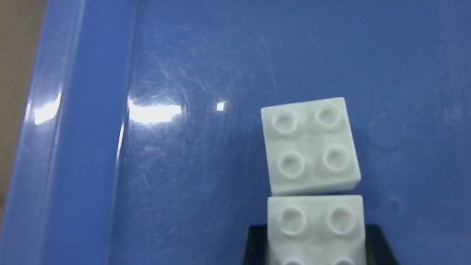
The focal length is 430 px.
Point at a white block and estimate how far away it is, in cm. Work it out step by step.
Location: (316, 232)
Endpoints: (269, 247), (364, 247)
Span in pixels = 364 - 269 = 95 px
Physical span ≈ 3.0 cm
Depth = focal length * physical span / span in pixels = 430 * 3.0 / 95 = 13.6 cm
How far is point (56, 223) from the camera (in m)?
0.141
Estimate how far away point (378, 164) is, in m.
0.171
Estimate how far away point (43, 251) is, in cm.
13.5
